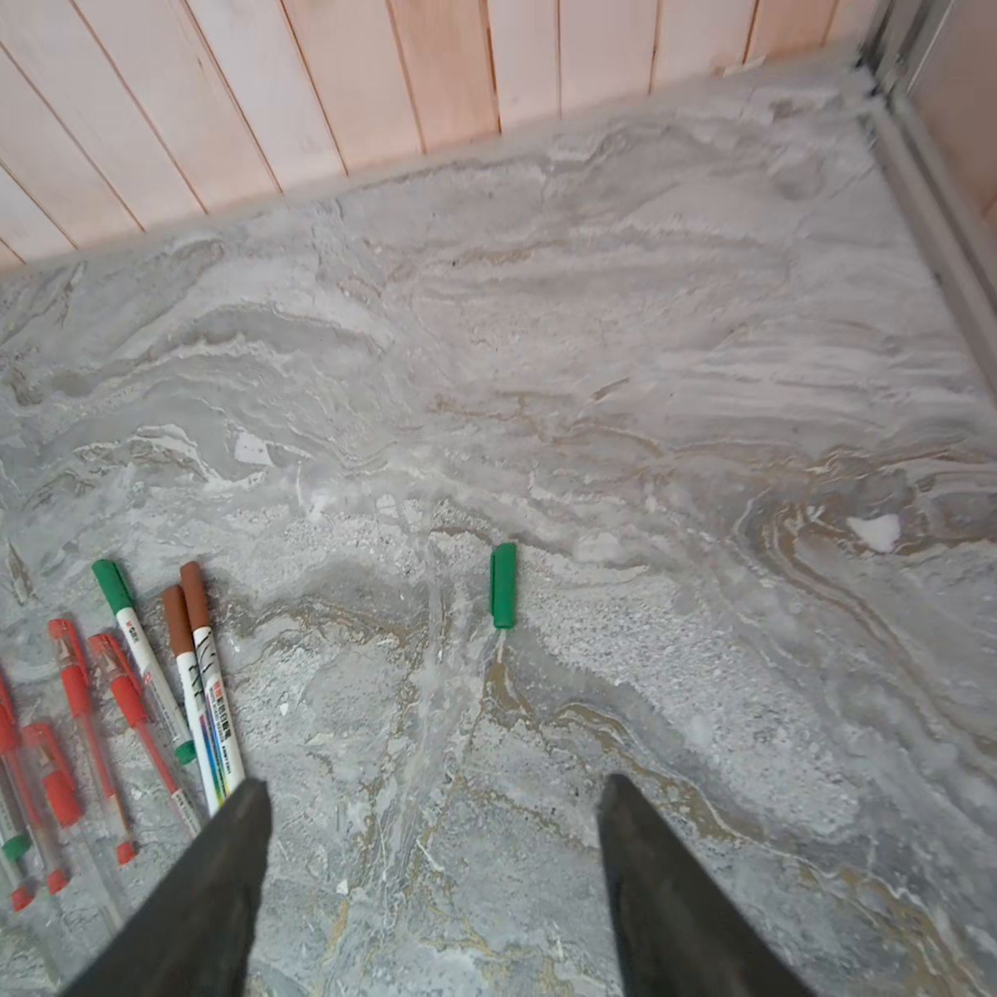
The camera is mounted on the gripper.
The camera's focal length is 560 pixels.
Along the tool axis, the green cap at column 106, row 569 sits beyond the tool tip by 242 millimetres.
Measured at the fingertips, my distance to the red pen cap at column 40, row 735 is 342 millimetres.
To reach the green cap at column 106, row 569, the hand has to go left.
